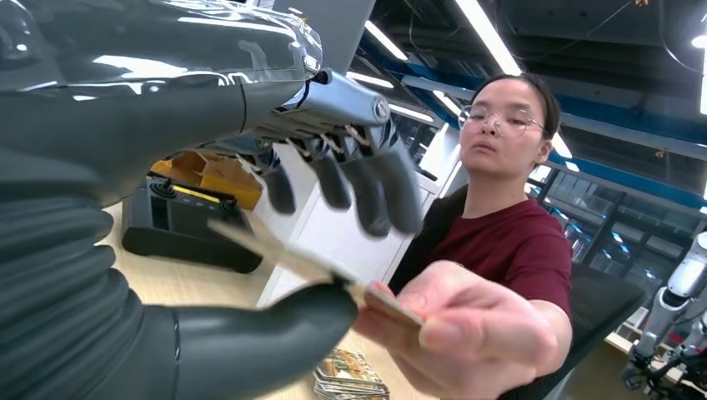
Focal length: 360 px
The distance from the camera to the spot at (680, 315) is 142 centimetres.
